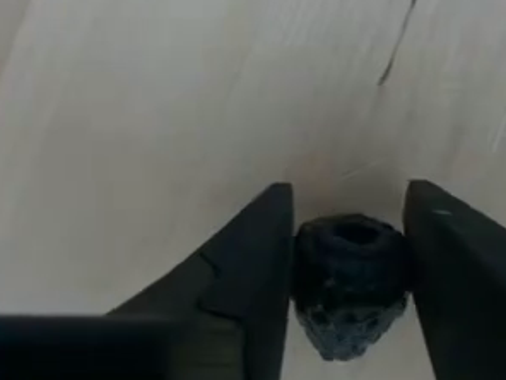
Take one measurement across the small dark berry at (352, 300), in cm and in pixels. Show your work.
Actual size ≈ 2.4 cm
Opposite edges: (352, 214), (352, 358)
Apparent size = 358 − 214 = 144 px
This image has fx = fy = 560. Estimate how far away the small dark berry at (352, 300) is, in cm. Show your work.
Depth = focal length × actual size / apparent size = 560 × 2.4 / 144 = 9.3 cm
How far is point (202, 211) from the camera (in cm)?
10.8
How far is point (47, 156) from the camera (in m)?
0.108
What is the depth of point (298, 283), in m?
0.092
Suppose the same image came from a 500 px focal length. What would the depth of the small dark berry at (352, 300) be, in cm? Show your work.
Depth = focal length × actual size / apparent size = 500 × 2.4 / 144 = 8.3 cm
